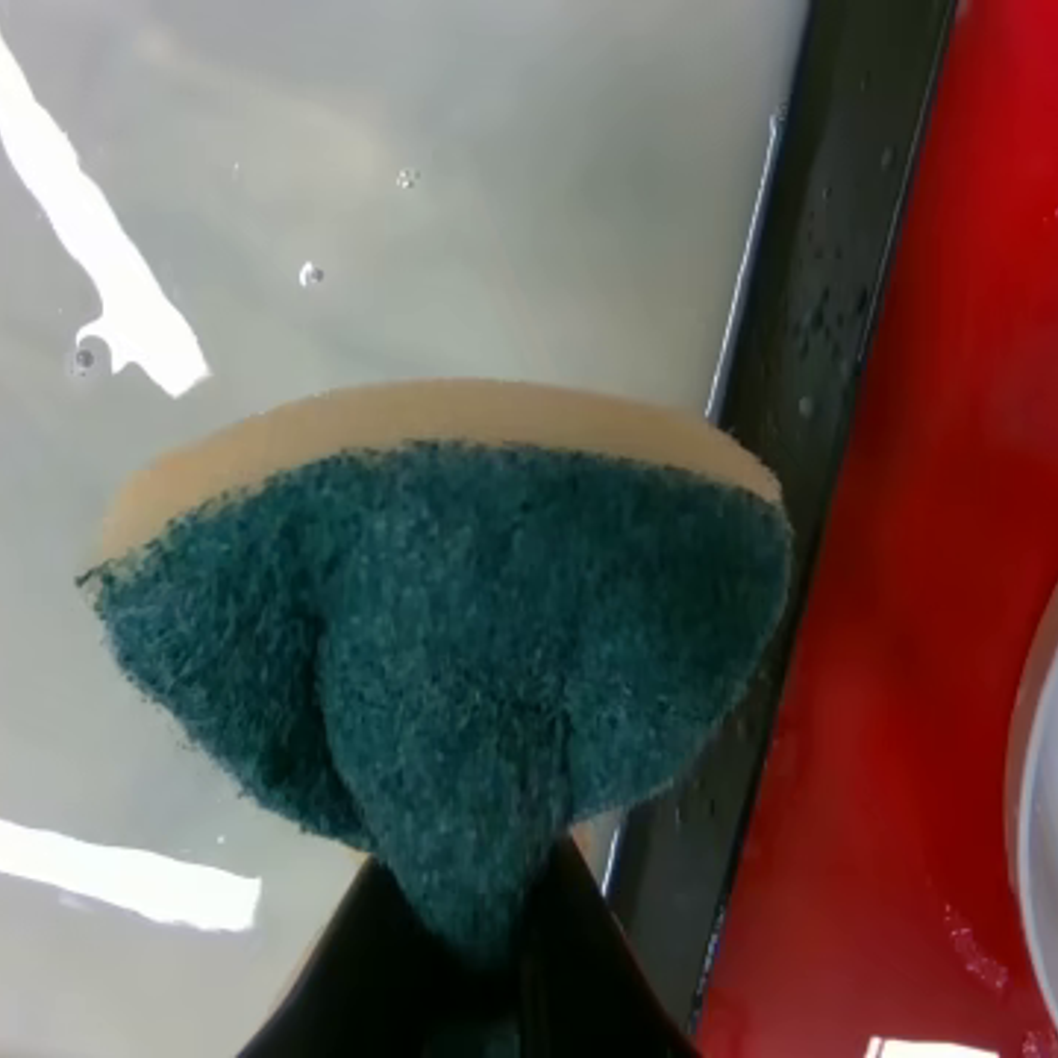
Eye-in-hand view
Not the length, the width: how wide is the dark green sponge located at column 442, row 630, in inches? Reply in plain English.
The physical width of the dark green sponge located at column 442, row 630 comes out to 1.6 in.

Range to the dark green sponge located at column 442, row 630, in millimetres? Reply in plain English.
The camera is separated from the dark green sponge located at column 442, row 630 by 73 mm.

